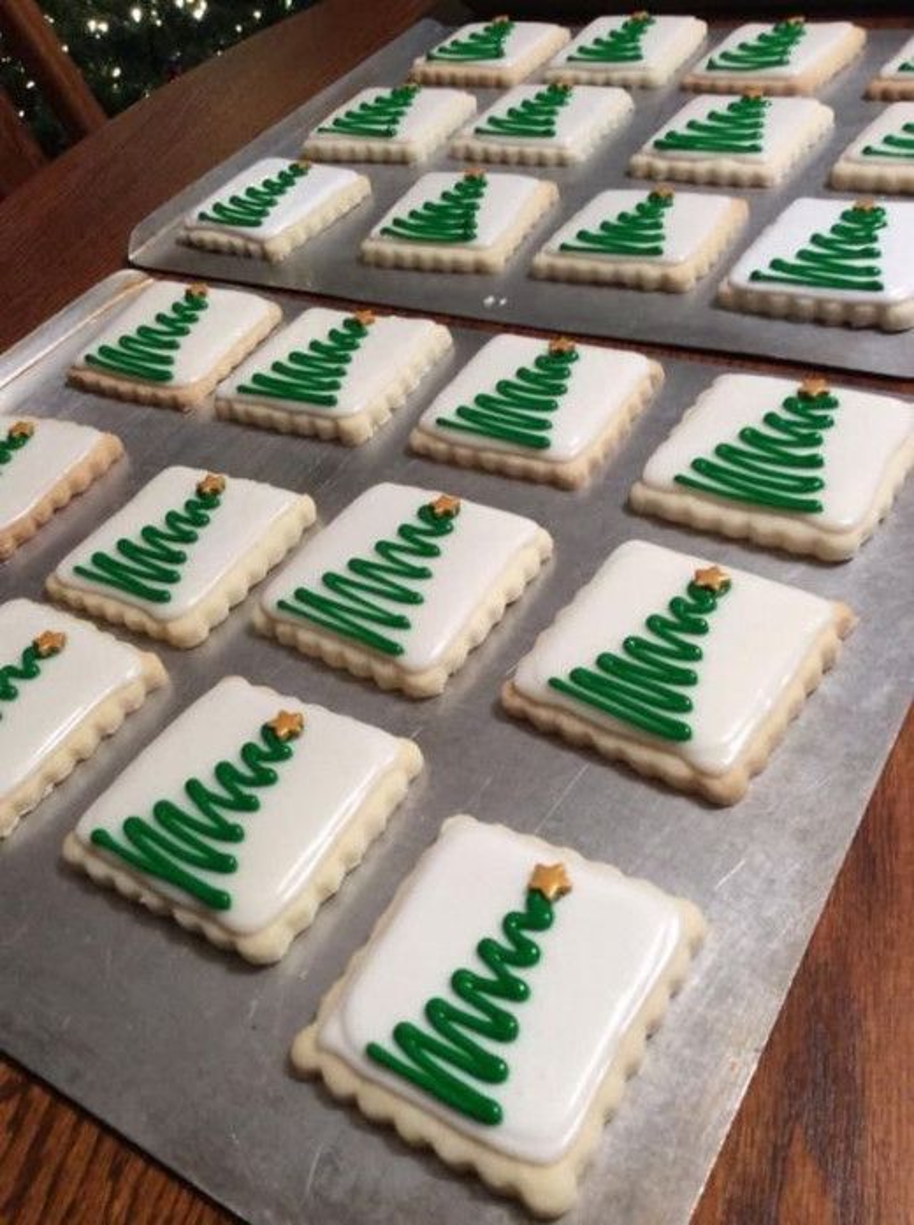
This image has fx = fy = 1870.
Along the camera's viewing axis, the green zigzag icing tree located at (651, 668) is 0.39 meters out.
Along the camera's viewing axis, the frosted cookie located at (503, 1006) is 0.34 meters out.
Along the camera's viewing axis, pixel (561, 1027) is 0.33 meters out.
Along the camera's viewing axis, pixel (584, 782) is 0.39 meters out.
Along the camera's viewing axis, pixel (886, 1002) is 0.34 meters out.
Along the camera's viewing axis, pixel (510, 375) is 0.48 meters out.
